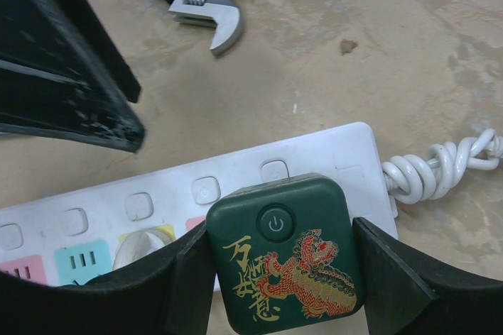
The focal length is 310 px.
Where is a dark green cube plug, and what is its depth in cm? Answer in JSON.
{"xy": [278, 224], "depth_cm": 11.8}
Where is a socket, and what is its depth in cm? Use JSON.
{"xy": [84, 262], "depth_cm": 17.9}
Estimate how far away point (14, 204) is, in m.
0.249
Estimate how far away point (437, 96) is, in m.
0.234
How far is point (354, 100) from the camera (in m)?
0.242
